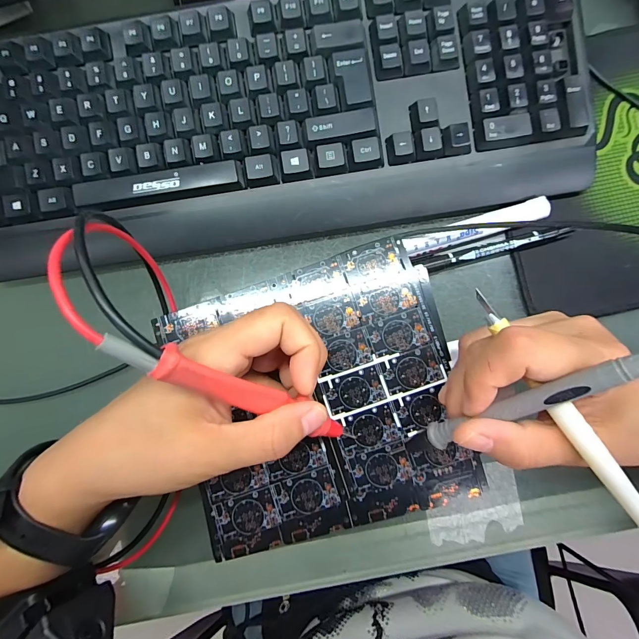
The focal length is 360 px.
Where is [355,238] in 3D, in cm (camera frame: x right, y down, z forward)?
(2.7, -6.1, 26.8)

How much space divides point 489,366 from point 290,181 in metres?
0.174

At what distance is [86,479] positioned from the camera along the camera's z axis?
6.13 inches

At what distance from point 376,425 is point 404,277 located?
94mm

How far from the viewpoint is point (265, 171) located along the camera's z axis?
0.242 meters

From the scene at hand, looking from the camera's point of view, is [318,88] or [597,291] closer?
[318,88]

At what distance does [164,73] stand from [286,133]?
90 millimetres

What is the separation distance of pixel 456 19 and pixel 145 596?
1.467ft

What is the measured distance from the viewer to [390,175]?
24.7 centimetres

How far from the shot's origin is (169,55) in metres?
0.237

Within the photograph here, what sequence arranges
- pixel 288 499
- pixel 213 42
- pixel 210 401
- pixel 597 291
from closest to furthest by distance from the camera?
pixel 210 401 < pixel 288 499 < pixel 213 42 < pixel 597 291

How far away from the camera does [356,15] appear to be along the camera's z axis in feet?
0.776

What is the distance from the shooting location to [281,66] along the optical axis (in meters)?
0.237

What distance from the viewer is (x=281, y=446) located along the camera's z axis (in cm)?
15.7

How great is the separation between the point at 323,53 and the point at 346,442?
0.254 metres

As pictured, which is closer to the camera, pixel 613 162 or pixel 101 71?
pixel 101 71

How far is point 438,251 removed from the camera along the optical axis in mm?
255

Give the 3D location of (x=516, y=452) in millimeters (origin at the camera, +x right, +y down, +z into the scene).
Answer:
(87, 59, 157)

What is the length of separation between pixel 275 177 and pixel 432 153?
107 millimetres

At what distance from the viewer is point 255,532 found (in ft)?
0.694

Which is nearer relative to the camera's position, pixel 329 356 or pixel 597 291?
pixel 329 356

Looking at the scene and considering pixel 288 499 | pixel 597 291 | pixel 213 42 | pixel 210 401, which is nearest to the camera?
pixel 210 401

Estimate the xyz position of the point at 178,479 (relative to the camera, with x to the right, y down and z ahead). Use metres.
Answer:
(-0.061, 0.069, 0.153)
